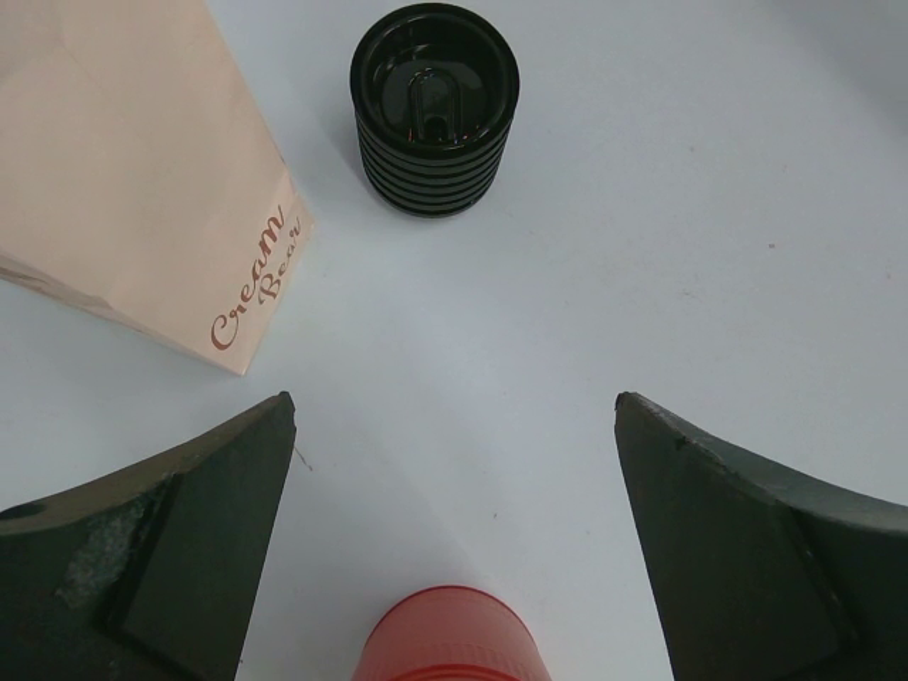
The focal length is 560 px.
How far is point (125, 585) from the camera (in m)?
0.075
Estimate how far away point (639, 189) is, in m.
0.378
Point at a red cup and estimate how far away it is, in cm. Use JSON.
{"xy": [446, 632], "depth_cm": 23.0}
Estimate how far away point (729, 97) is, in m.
0.395
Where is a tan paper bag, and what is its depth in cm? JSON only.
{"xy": [152, 212], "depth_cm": 20.9}
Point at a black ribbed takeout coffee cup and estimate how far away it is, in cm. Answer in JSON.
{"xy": [433, 71], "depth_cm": 31.0}
